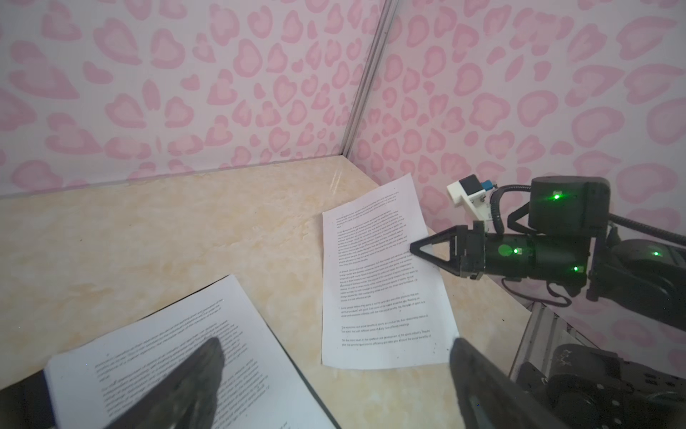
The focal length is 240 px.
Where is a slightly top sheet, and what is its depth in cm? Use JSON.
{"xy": [389, 325], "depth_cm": 37.6}
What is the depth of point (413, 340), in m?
0.351
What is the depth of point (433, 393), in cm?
36.6
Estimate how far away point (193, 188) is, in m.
0.542
